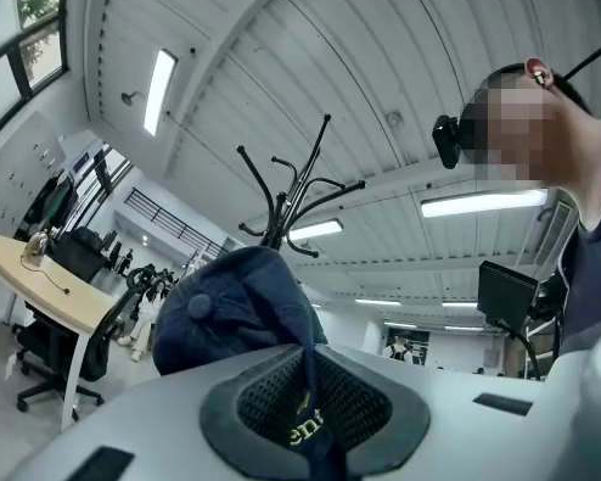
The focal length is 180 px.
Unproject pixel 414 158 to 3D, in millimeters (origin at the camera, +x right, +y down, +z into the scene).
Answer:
(1116, -829, 1595)

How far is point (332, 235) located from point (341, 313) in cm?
299.0

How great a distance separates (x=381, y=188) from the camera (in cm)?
184.7

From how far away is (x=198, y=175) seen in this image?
2915 mm

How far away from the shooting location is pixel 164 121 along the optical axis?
1.939 meters

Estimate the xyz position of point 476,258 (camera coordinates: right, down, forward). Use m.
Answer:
(2.871, 0.245, 2.312)

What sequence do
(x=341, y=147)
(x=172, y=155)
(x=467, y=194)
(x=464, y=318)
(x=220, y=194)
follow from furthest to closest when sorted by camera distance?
(x=464, y=318) > (x=220, y=194) > (x=172, y=155) > (x=341, y=147) > (x=467, y=194)

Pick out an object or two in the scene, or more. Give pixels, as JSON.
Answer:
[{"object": "navy cap", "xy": [231, 311]}]

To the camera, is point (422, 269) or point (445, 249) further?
point (422, 269)

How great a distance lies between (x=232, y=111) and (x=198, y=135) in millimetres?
747

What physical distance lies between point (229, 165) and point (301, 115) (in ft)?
4.495

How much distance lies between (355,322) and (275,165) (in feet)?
14.731

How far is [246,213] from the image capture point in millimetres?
3532

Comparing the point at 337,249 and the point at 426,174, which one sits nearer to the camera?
the point at 426,174

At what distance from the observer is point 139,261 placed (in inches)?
241.51

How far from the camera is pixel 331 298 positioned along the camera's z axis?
503.9cm

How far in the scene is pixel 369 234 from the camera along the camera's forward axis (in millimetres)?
2861

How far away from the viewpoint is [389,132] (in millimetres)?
1482
